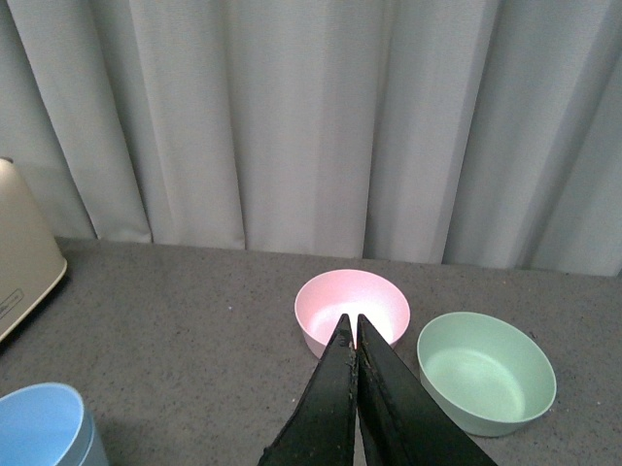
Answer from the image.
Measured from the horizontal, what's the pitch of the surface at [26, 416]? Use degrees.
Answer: Approximately 70 degrees.
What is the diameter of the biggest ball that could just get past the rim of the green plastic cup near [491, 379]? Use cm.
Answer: Approximately 11.1 centimetres.
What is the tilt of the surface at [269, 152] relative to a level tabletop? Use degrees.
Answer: Approximately 86 degrees.
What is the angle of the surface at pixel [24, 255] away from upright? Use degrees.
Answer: Approximately 0 degrees.
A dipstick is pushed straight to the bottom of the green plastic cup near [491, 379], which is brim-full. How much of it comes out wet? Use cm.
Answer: Approximately 4.4 centimetres.
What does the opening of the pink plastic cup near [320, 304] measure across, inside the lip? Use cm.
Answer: Approximately 10.7 centimetres.
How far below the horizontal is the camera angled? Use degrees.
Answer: Approximately 31 degrees.
